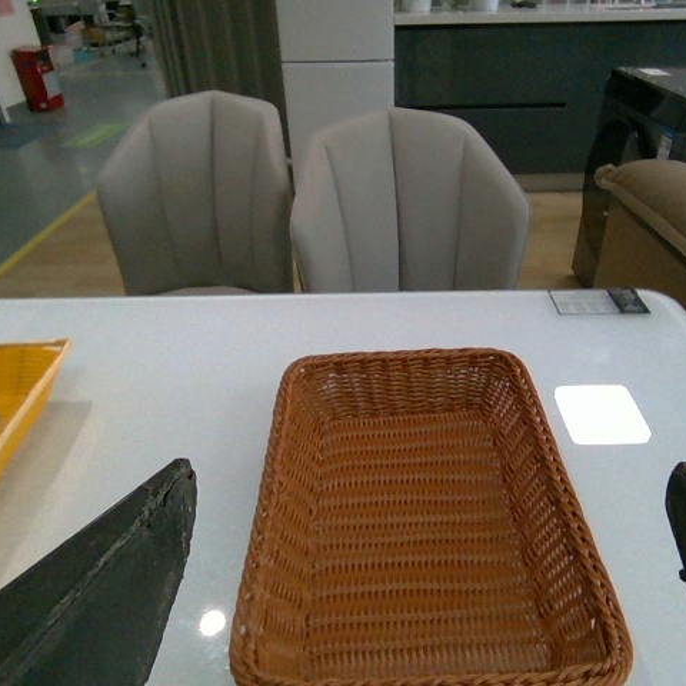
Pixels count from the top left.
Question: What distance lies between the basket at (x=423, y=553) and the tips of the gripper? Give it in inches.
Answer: 15.4

